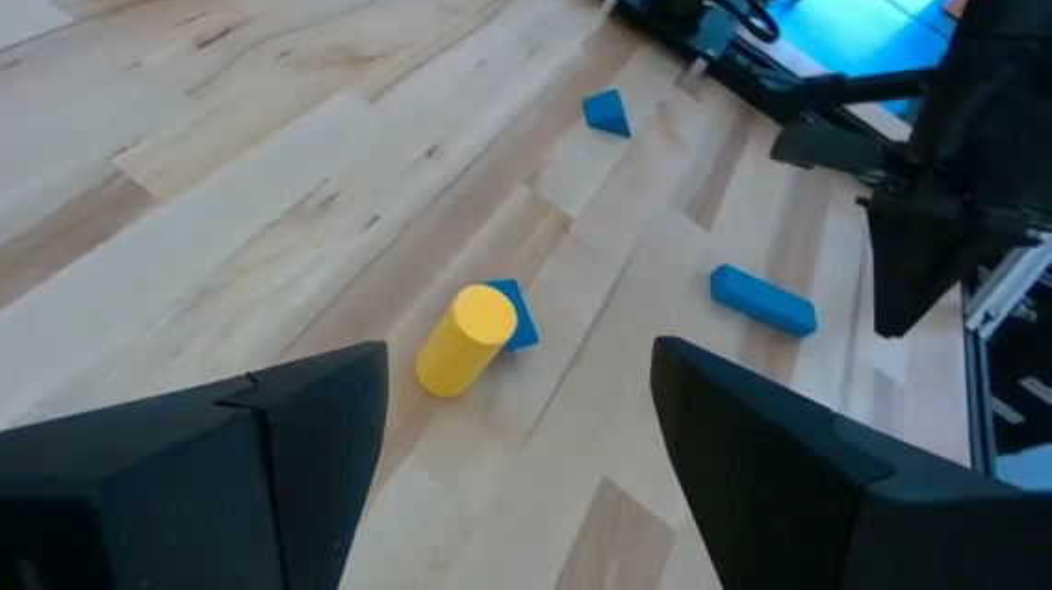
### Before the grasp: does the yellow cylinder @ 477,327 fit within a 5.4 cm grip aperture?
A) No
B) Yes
B

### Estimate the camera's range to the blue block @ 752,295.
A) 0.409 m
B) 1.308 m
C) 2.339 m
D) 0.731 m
A

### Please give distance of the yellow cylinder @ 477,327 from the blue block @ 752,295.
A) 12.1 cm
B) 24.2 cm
B

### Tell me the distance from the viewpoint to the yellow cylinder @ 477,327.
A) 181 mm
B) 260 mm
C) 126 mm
B

